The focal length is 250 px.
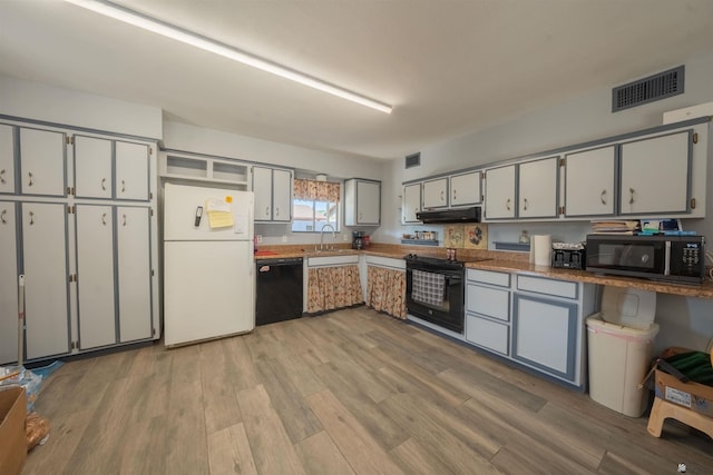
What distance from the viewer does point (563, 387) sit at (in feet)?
6.74

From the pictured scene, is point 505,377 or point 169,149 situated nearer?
point 505,377

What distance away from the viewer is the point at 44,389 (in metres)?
1.96

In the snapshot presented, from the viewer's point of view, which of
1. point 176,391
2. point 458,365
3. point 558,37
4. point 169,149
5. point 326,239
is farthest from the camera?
point 326,239

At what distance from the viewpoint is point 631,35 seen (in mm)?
1650

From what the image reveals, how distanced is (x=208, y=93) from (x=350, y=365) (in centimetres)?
294

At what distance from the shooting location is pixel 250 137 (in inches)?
142

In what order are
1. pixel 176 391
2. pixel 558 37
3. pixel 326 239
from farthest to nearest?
pixel 326 239
pixel 176 391
pixel 558 37

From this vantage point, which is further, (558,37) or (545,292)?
(545,292)

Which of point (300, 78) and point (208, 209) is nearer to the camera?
point (300, 78)

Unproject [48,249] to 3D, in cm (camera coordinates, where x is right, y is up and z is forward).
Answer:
(-283, -11, 229)

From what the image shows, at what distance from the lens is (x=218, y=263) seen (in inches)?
114

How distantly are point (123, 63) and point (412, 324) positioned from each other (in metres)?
3.92

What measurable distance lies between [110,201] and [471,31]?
11.4 ft

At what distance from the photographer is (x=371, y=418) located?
1.70 metres

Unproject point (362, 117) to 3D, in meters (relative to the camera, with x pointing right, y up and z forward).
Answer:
(0.07, 1.39, 2.88)

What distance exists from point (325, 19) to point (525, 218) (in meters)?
2.51

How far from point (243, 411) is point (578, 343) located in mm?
2589

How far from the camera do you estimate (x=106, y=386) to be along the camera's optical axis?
2.01m

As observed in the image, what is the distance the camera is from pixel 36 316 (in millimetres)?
2264

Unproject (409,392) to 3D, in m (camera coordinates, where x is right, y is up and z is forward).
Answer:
(0.42, -1.23, 1.98)

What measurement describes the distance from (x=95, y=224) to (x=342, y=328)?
2834mm

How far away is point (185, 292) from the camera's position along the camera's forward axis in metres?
2.72
